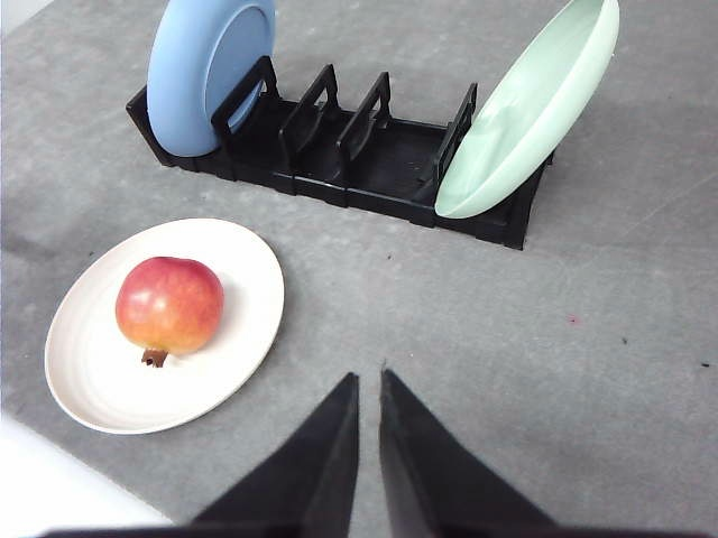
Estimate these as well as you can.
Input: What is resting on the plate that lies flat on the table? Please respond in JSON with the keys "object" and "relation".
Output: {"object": "red and yellow fruit", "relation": "on"}
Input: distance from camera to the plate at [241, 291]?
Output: approx. 44.5 cm
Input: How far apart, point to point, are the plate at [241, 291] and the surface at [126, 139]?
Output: approx. 28.8 cm
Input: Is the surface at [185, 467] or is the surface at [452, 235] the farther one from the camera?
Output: the surface at [452, 235]
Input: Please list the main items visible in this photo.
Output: Blue, green and white plates, a black rack, a fruit and gripper fingers.
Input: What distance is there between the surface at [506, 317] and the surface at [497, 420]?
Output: approx. 8.2 cm
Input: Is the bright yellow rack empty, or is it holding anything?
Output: The rack is black rather than yellow, and it is holding items.
